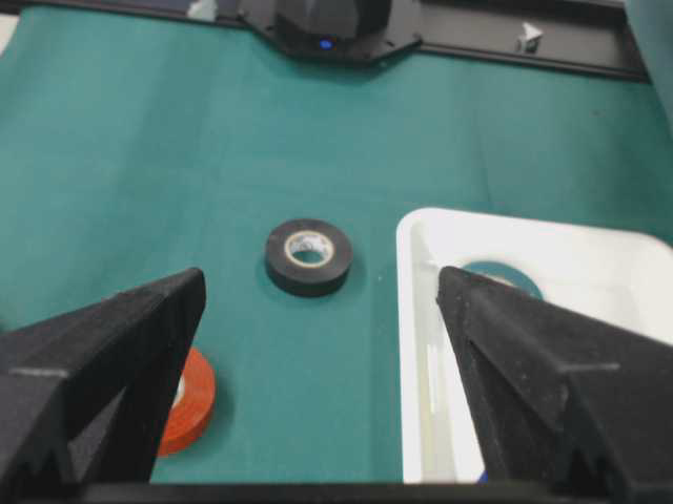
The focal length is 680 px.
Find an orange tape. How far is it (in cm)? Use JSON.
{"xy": [190, 415], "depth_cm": 40.3}
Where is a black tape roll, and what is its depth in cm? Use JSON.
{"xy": [307, 277], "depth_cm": 48.6}
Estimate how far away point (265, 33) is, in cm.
68.9
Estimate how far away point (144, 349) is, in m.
0.120
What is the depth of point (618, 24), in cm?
85.2
